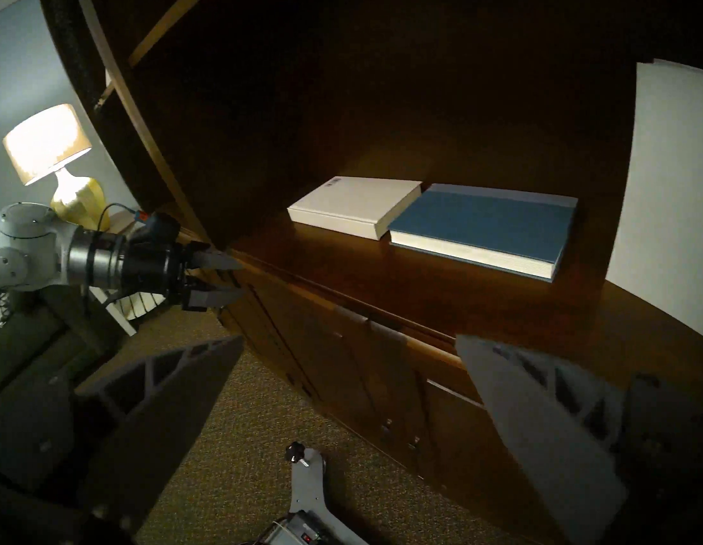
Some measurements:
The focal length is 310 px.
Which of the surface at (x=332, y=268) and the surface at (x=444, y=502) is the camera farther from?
surface at (x=444, y=502)
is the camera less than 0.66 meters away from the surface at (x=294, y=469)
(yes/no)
no
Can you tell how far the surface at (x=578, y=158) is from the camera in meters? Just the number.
0.382
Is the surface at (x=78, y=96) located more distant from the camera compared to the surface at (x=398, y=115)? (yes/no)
yes
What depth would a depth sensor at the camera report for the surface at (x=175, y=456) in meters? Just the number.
0.072
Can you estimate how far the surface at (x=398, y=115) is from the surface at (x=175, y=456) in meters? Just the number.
0.566
